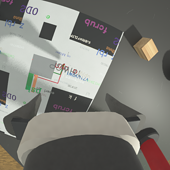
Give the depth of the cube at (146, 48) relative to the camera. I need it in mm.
approx. 175mm
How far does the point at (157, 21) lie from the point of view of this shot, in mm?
approx. 184mm
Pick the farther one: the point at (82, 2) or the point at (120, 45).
the point at (120, 45)
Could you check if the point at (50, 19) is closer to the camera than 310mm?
yes
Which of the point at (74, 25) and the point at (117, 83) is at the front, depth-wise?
the point at (74, 25)
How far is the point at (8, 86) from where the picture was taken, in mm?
approx. 191mm
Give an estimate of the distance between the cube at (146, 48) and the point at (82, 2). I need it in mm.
approx. 122mm
